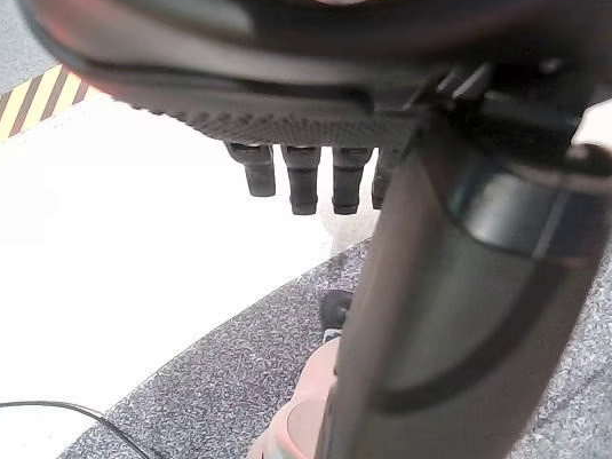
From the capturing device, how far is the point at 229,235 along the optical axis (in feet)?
1.789

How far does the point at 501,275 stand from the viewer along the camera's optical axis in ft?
0.286

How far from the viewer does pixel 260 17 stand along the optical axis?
0.065 m

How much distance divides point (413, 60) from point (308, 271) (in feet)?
1.537

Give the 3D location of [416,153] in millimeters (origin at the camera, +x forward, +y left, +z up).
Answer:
(89, -29, 20)

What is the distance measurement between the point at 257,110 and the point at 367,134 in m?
0.026

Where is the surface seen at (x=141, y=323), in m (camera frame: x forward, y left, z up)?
(0.543, 0.254, -0.144)

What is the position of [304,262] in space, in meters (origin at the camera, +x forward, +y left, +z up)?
(0.528, 0.002, -0.050)

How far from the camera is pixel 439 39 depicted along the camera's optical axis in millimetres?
66

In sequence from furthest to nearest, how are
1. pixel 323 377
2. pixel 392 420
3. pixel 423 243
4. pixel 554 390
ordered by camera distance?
pixel 554 390
pixel 323 377
pixel 392 420
pixel 423 243

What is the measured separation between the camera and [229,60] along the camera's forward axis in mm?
70

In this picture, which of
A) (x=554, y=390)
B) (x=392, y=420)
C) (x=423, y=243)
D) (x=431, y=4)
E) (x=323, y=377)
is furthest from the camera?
(x=554, y=390)

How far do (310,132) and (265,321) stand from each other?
1.551 feet

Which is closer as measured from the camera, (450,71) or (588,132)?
(450,71)

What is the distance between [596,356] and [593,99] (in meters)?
0.552

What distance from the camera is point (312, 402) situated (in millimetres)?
213

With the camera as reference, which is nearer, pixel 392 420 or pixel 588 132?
pixel 392 420

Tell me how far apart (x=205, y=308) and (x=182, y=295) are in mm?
42

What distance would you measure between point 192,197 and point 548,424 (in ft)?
2.009

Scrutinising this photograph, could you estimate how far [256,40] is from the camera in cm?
6.7

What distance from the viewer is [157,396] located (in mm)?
525

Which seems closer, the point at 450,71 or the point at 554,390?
the point at 450,71

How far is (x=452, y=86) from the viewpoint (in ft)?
0.244
